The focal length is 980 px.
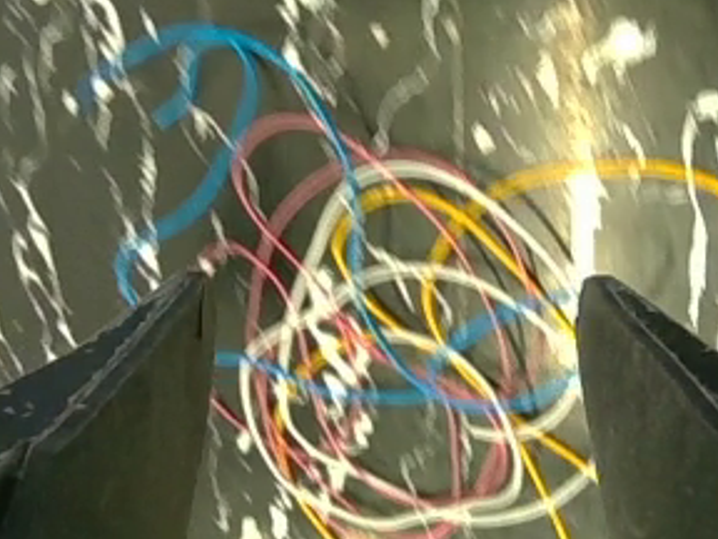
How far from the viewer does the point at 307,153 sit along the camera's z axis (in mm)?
346

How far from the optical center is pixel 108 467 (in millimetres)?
99

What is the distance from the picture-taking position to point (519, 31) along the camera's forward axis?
0.944ft

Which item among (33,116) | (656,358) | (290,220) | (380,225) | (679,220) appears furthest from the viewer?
(33,116)

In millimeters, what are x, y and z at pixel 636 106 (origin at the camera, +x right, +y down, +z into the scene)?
(80, -47, 275)

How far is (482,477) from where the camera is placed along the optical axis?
0.349 metres

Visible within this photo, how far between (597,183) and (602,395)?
169 millimetres

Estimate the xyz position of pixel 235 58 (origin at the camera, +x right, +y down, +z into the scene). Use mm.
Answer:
(-44, -76, 350)

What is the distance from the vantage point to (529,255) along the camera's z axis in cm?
30.9

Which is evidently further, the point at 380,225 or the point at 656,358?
the point at 380,225

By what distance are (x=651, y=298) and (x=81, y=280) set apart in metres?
0.254

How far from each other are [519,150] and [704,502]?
0.220 metres

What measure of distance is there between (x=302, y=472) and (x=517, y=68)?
7.45 inches

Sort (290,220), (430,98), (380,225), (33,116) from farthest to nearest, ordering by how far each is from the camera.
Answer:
(33,116)
(290,220)
(380,225)
(430,98)

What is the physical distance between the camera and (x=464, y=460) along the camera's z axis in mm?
351

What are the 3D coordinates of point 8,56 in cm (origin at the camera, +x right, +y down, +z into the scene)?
(-15.0, -9.1, 41.7)

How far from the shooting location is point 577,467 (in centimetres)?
32.6

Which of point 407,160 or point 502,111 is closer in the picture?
point 502,111

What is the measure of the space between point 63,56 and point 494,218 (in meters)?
0.199

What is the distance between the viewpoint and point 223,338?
398 millimetres

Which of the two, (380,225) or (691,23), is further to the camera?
(380,225)

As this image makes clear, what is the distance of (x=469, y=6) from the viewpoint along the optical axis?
0.294 m

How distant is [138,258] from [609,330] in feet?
1.017
